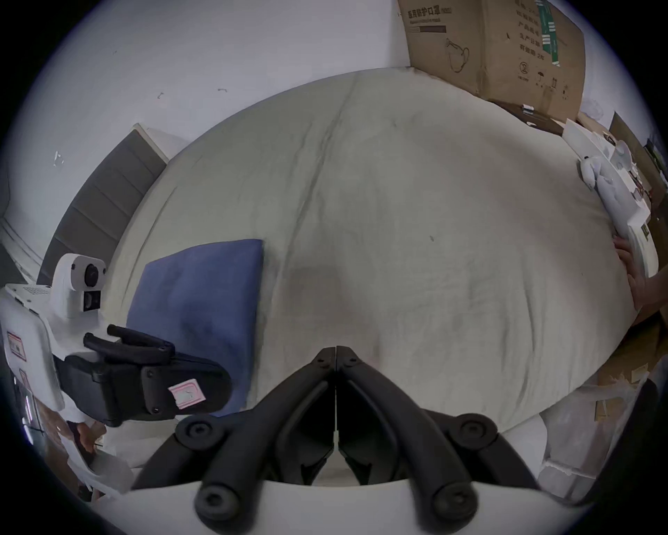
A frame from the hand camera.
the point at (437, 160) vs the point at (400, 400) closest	the point at (400, 400)
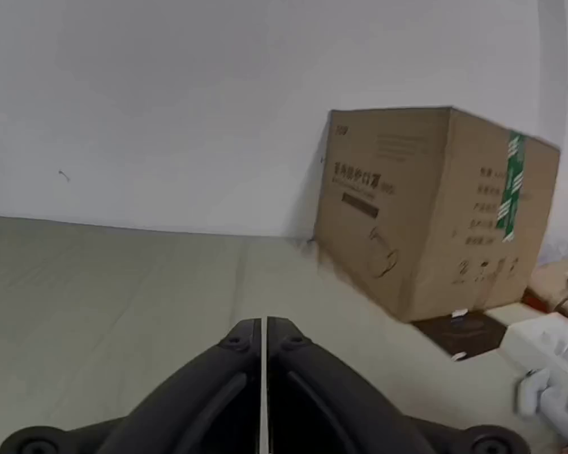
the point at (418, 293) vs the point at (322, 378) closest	the point at (322, 378)
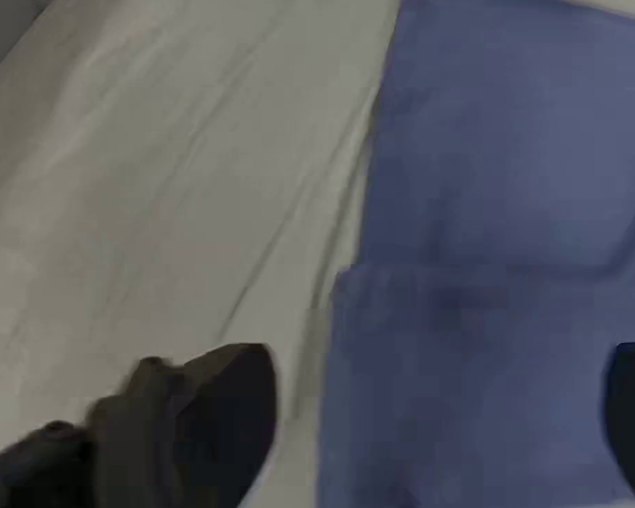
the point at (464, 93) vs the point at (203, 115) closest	the point at (464, 93)
